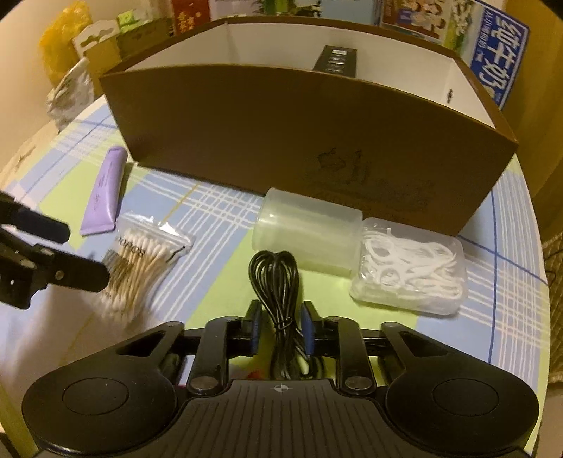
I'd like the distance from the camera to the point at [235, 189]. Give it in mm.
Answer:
approximately 237 millimeters
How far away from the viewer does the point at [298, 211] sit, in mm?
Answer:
approximately 184 millimeters
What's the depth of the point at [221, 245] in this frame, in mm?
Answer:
approximately 203 millimeters
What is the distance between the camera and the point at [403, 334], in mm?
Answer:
approximately 81 millimeters
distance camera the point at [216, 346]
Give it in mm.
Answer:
approximately 75 millimeters
